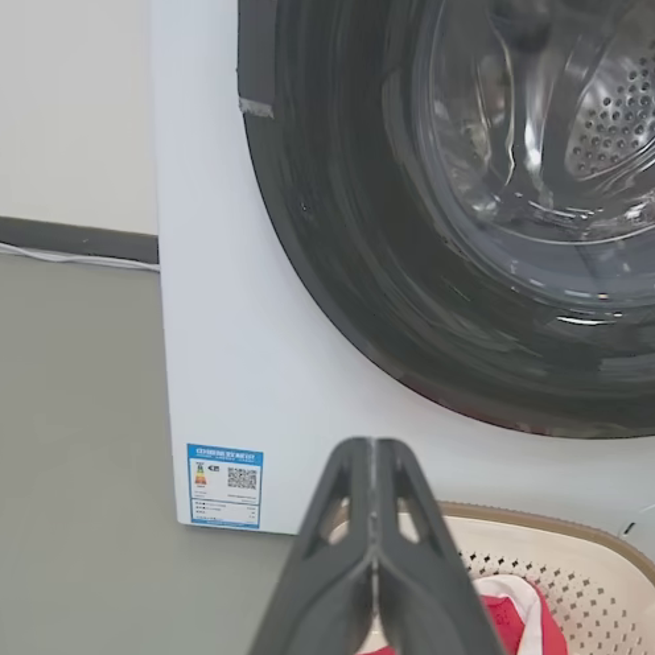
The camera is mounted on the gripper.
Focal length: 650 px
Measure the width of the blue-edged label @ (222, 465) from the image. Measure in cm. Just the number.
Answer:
6.6
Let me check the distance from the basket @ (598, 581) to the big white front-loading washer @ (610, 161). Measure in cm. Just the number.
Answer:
34.0
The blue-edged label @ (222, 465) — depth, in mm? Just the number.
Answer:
583
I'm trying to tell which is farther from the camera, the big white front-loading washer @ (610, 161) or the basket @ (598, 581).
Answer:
basket
